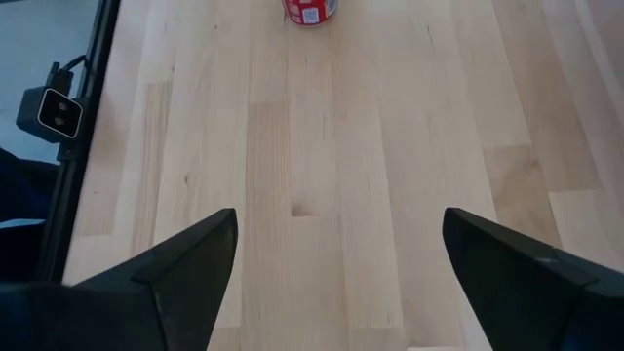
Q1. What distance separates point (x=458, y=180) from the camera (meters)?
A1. 0.299

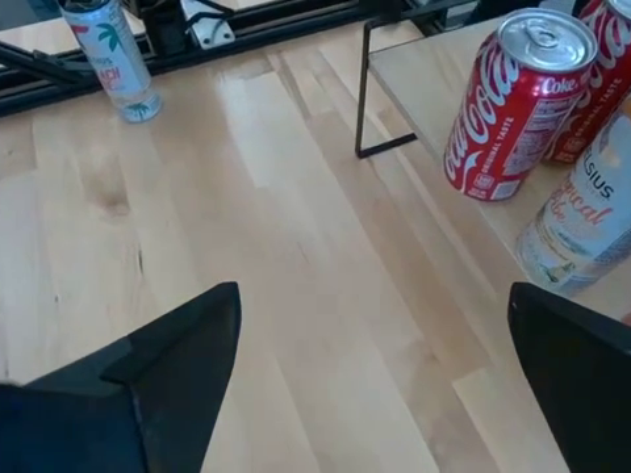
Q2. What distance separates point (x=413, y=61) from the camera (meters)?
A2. 0.404

